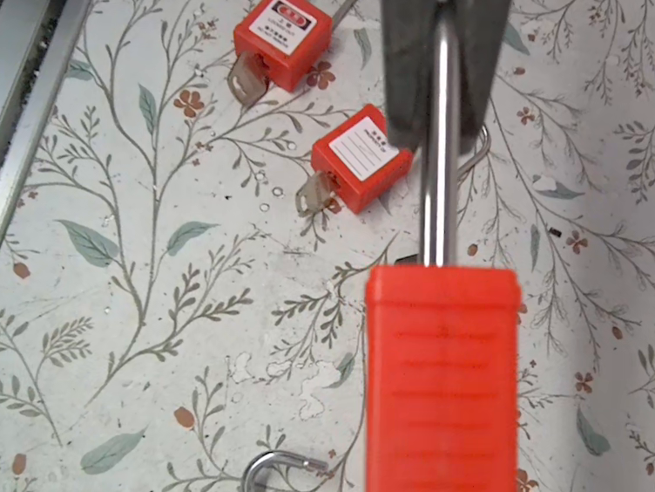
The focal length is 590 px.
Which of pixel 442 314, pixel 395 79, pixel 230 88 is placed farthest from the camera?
pixel 230 88

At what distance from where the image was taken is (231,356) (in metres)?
0.306

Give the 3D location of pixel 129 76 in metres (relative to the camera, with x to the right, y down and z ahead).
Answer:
(-0.106, -0.086, 0.369)

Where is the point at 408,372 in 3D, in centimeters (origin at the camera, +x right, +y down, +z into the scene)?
(1.0, 1.5, 7.2)

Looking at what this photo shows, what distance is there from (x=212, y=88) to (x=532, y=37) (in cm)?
21.5

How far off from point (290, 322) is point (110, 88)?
16.0 centimetres

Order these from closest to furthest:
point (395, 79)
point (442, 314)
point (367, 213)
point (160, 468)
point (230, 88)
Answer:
point (442, 314)
point (395, 79)
point (160, 468)
point (367, 213)
point (230, 88)

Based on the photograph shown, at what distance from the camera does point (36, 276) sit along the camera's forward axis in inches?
12.50

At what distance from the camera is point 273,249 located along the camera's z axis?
13.00 inches

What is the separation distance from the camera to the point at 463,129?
0.094m

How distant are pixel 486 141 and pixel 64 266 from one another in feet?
0.795

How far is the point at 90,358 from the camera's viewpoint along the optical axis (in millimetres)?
302

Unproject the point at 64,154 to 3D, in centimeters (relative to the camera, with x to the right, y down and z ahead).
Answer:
(-13.3, -4.2, 34.5)

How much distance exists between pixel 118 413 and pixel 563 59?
1.131 feet

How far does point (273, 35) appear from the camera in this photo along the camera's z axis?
1.187 feet

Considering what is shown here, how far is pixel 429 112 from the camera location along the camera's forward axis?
89 mm

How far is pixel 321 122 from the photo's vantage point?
366mm

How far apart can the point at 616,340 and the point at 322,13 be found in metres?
0.251

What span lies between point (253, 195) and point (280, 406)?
0.111 metres

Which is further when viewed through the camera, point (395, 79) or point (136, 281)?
point (136, 281)

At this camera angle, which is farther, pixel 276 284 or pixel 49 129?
pixel 49 129

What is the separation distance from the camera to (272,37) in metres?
0.361

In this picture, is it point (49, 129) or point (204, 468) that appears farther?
point (49, 129)
